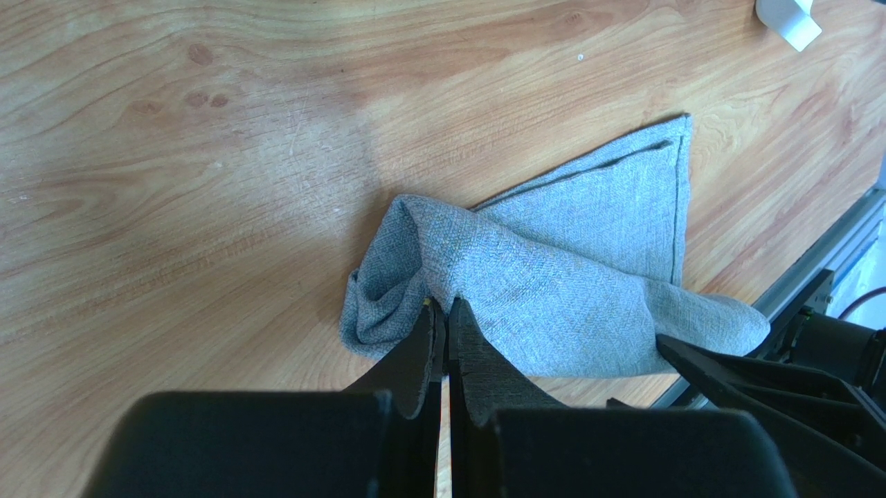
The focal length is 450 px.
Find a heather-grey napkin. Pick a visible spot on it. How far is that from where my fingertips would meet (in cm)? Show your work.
Where the fingertips would meet: at (447, 310), depth ≈ 14.9 cm
Heather-grey napkin: at (583, 260), depth ≈ 20.3 cm
Forward = object depth - fingertip depth = 20.3 - 14.9 = 5.4 cm
Right of the fingertips ≈ 6.1 cm
Down from the fingertips ≈ -1.6 cm
Distance = √(forward² + right² + down²) = √(5.4² + 6.1² + (-1.6)²) = 8.3 cm
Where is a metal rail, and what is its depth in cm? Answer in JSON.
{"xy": [831, 250], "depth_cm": 49.8}
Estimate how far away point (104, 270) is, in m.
0.111
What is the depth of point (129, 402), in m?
0.123
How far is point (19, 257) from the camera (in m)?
0.101
